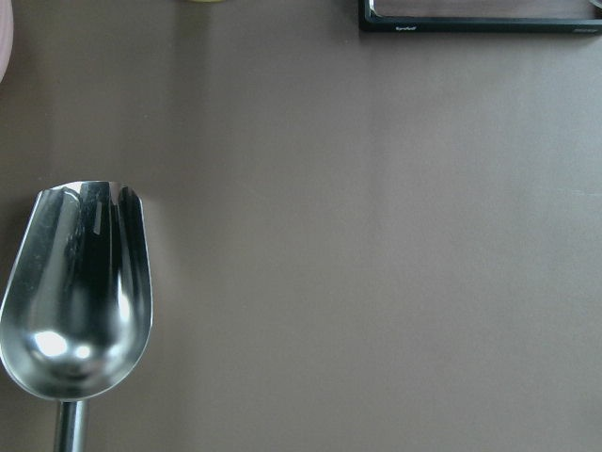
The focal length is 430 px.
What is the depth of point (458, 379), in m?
0.343
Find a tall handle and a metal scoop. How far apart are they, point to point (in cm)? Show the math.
Tall handle: at (70, 438), depth ≈ 27.4 cm
Metal scoop: at (76, 313), depth ≈ 29.9 cm
Gap in the image plane ≈ 7.5 cm
Depth gap = 29.9 − 27.4 = 2.5 cm
Distance = √(gap in the image plane² + depth gap²) = √(7.5² + 2.5²) = 7.9 cm
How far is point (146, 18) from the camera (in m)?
0.323
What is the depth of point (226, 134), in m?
0.328
